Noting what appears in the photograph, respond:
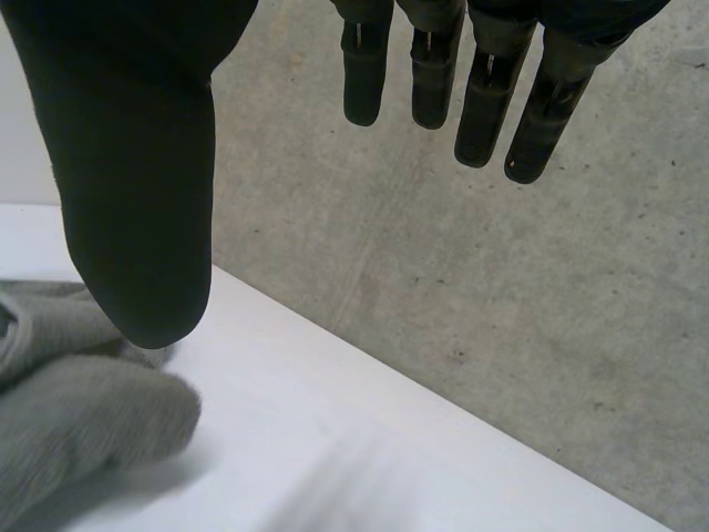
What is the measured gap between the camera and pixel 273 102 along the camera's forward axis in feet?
2.569

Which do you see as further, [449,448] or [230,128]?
[230,128]

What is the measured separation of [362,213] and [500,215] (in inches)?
8.63

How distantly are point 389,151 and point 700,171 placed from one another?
0.421 metres

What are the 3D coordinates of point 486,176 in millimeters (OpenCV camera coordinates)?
(205, -129, 655)

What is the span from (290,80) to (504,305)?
0.523m

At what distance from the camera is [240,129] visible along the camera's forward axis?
813 mm

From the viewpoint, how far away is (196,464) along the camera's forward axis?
377 millimetres

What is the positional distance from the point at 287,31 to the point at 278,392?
61.0 cm

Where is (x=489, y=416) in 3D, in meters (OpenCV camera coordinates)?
(0.216, 0.239, 0.677)

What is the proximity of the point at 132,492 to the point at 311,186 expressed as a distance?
0.542 meters

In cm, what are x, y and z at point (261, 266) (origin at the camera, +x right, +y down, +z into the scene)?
(-16.5, 0.8, 81.6)

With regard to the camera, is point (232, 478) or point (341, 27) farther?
point (341, 27)

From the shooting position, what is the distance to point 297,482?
0.401m

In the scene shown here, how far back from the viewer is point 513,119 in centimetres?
63.3

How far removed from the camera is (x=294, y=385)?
563 millimetres

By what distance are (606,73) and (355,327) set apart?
527mm

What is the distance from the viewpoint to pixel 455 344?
0.690 m

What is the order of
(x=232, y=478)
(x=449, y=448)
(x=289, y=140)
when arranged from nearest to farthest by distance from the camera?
1. (x=232, y=478)
2. (x=449, y=448)
3. (x=289, y=140)

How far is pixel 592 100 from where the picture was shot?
595mm

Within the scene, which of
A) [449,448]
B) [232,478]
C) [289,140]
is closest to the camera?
[232,478]

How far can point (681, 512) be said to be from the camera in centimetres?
59.0
